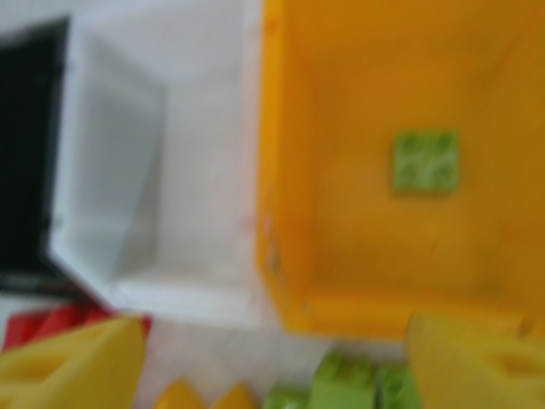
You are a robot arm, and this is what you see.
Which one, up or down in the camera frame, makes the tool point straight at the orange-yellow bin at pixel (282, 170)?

up

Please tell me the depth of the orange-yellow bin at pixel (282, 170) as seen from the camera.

145 mm

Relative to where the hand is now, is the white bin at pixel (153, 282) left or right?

left

